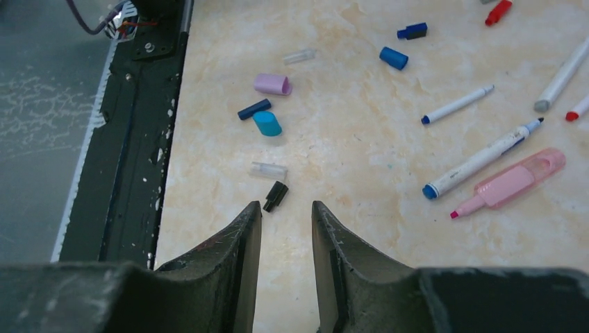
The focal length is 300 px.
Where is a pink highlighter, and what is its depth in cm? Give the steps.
Location: (510, 183)
Opposite edges: (451, 218), (561, 152)
Apparent size = √((561 − 451)² + (218 − 152)²) = 128 px
Actual size ≈ 11.9 cm
Depth = focal length × actual size / apparent size = 300 × 11.9 / 128 = 27.9 cm
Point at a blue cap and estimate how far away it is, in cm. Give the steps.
Location: (264, 118)
Opposite edges: (260, 111), (273, 135)
Apparent size = √((273 − 260)² + (135 − 111)²) = 27 px
Actual size ≈ 3.2 cm
Depth = focal length × actual size / apparent size = 300 × 3.2 / 27 = 35.6 cm
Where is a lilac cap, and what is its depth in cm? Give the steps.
Location: (271, 83)
Opposite edges: (254, 82), (290, 85)
Apparent size = √((290 − 254)² + (85 − 82)²) = 36 px
Actual size ≈ 4.5 cm
Depth = focal length × actual size / apparent size = 300 × 4.5 / 36 = 37.5 cm
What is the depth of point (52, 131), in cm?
42.1
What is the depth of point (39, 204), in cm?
37.7
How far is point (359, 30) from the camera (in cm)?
38.8
